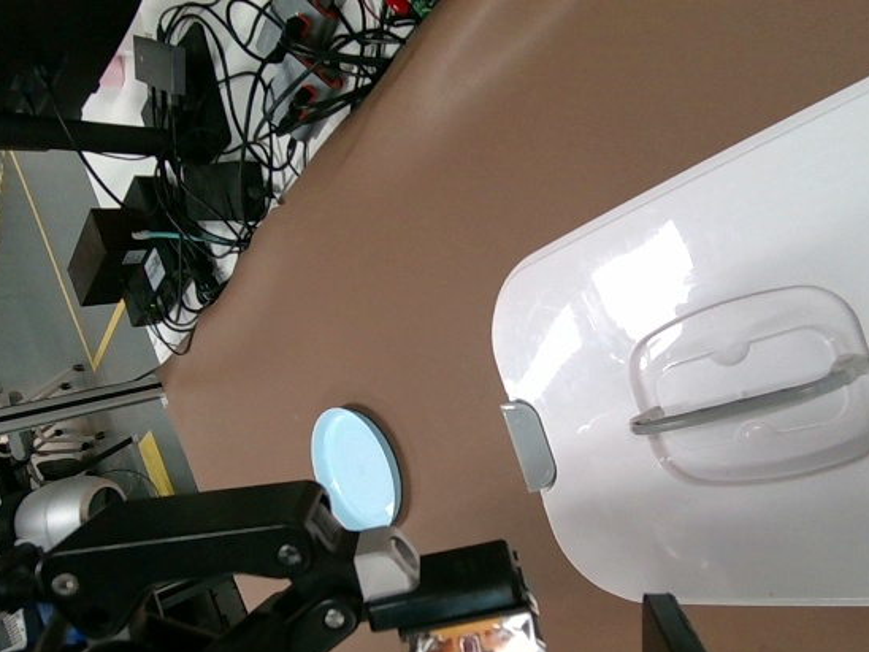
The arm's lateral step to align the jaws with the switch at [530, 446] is 3.3cm right.
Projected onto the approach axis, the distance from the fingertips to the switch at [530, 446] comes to 25.5cm.
